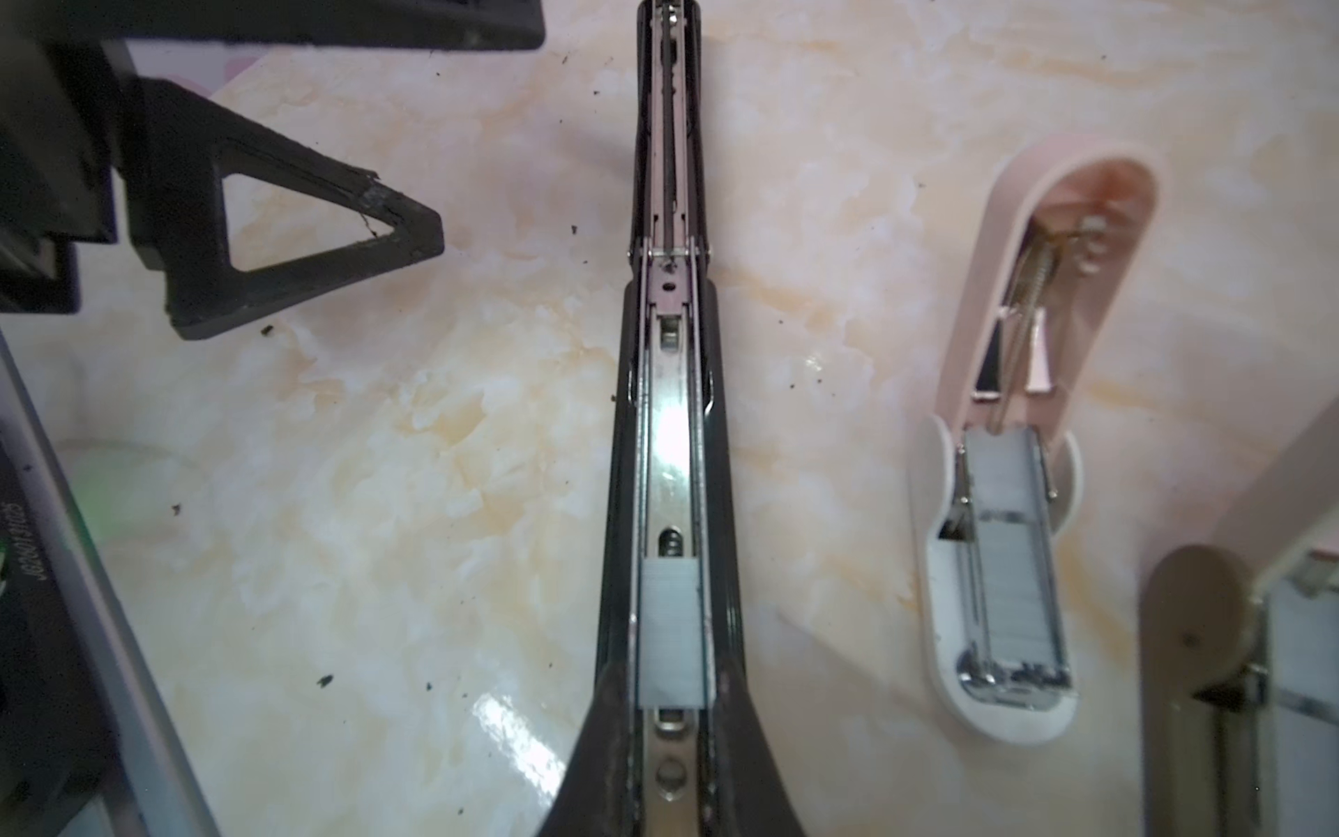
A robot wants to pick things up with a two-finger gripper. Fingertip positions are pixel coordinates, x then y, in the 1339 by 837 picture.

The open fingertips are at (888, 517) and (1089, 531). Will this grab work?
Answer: Yes

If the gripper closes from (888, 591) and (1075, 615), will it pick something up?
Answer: Yes

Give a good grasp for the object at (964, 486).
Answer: [[955, 192], [1112, 520]]

